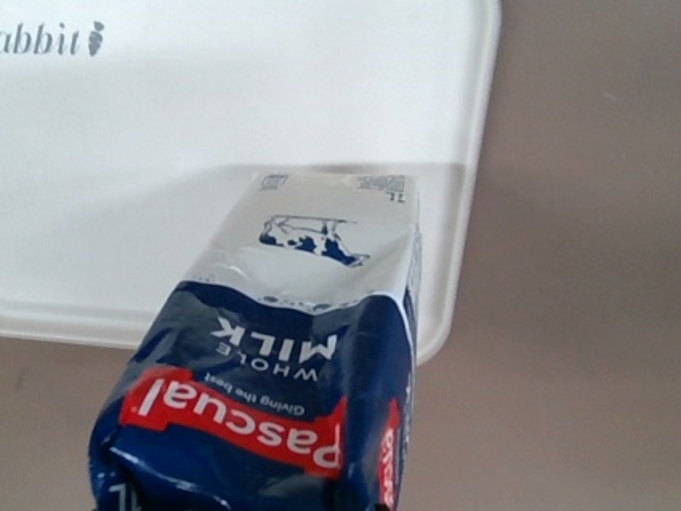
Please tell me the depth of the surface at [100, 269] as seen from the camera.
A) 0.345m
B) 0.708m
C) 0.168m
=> A
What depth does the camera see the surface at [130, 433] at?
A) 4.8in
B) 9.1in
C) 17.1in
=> A
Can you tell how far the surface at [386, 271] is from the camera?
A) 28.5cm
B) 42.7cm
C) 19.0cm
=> C
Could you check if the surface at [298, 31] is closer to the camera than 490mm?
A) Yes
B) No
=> A
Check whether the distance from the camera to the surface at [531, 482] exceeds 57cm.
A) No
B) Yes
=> A
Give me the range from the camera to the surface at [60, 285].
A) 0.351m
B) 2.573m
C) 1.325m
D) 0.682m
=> A
